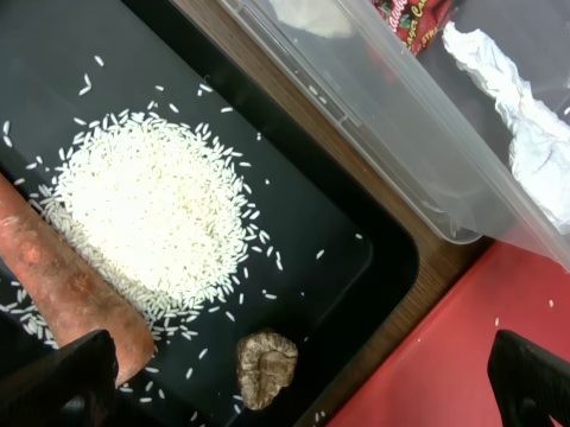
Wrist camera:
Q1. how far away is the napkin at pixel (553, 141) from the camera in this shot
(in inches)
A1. 7.5

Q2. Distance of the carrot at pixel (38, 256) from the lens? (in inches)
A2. 7.4

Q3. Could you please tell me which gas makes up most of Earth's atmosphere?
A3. Nitrogen.

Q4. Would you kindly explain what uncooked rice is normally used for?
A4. It is normally cooked and eaten as food.

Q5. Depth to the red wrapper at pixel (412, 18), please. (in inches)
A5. 8.2

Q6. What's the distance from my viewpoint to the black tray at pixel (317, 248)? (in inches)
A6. 9.3

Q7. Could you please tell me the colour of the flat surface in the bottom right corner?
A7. The flat surface in the bottom right corner is red.

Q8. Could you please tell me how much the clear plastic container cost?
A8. The photo can't show its price.

